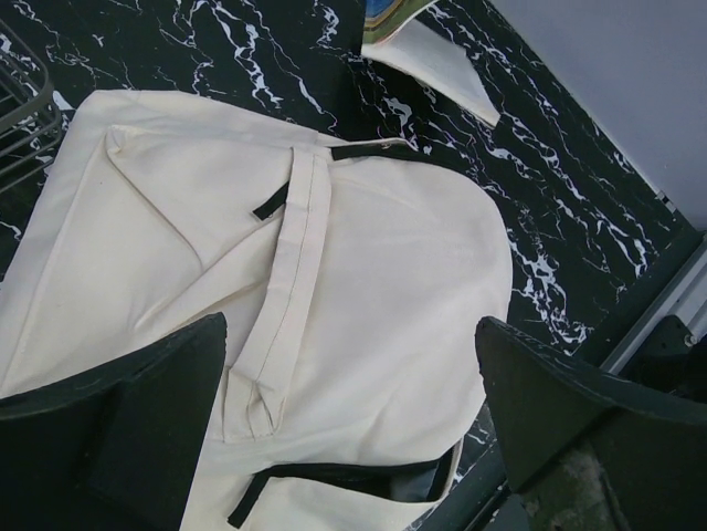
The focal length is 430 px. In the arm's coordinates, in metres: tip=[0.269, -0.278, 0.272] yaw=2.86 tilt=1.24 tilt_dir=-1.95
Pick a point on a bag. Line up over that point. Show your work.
Bag: pixel (351, 270)
Going straight down, the gripper lands at: (284, 378)
Offset right in the picture ≈ 0.048 m
Offset up in the picture ≈ 0.087 m
Picture right, in the arm's axes = (cos(yaw), sin(yaw)) = (cos(2.86), sin(2.86)) = (-0.961, 0.278)
Picture up, in the arm's axes = (-sin(yaw), cos(yaw)) = (-0.278, -0.961)
Move = offset right × picture right + offset up × picture up = 0.048 × (-0.961, 0.278) + 0.087 × (-0.278, -0.961) = (-0.070, -0.070) m
Target = tip + move = (0.269, -0.278) + (-0.070, -0.070) = (0.199, -0.348) m
Distance to move = √((-0.070)² + (-0.070)²) = 0.099 m
Lined up before moving (within 0.02 m)? 0.099 ≥ 0.02, so no
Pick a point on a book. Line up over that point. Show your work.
Book: pixel (421, 63)
Going straight down, the gripper lands at: (284, 378)
Offset right in the picture ≈ 0.101 m
Offset up in the picture ≈ 0.282 m
Picture right, in the arm's axes = (cos(yaw), sin(yaw)) = (cos(2.86), sin(2.86)) = (-0.961, 0.278)
Picture up, in the arm's axes = (-sin(yaw), cos(yaw)) = (-0.278, -0.961)
Move = offset right × picture right + offset up × picture up = 0.101 × (-0.961, 0.278) + 0.282 × (-0.278, -0.961) = (-0.175, -0.243) m
Target = tip + move = (0.269, -0.278) + (-0.175, -0.243) = (0.094, -0.521) m
Distance to move = √((-0.175)² + (-0.243)²) = 0.299 m
Lined up before moving (within 0.02 m)? 0.299 ≥ 0.02, so no
